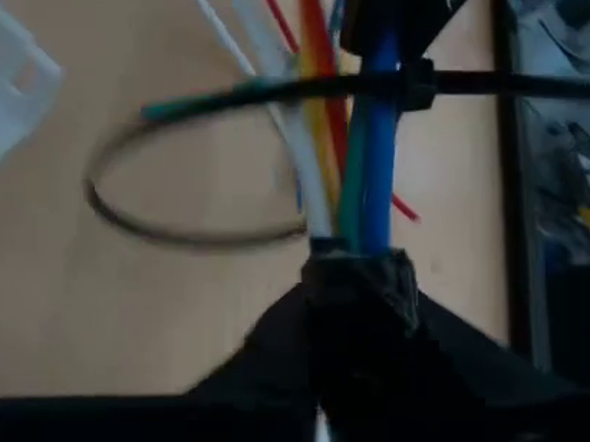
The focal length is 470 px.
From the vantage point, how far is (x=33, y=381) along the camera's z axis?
0.163 m

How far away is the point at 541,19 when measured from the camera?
1.553 metres

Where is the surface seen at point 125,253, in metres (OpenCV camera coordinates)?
(-0.068, 0.013, 0.189)

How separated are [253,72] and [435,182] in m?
0.155

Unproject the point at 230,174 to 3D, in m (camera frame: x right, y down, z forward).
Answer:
(-0.030, -0.022, 0.223)

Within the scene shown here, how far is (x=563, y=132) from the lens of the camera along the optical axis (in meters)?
2.389

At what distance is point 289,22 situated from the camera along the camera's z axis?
0.266 m

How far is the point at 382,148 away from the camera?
9.5cm

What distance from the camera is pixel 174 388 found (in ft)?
0.631

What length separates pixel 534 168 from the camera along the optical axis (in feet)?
1.282

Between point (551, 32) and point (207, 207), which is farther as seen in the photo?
point (551, 32)

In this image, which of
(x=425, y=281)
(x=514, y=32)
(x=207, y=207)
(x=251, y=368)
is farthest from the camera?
(x=514, y=32)

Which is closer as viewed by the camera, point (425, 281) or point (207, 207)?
point (207, 207)

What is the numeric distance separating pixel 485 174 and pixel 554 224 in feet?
6.318

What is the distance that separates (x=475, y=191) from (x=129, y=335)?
27.5cm

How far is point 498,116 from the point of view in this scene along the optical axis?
40.6 centimetres

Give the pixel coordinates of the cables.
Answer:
(356, 177)

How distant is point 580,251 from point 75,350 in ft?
7.663
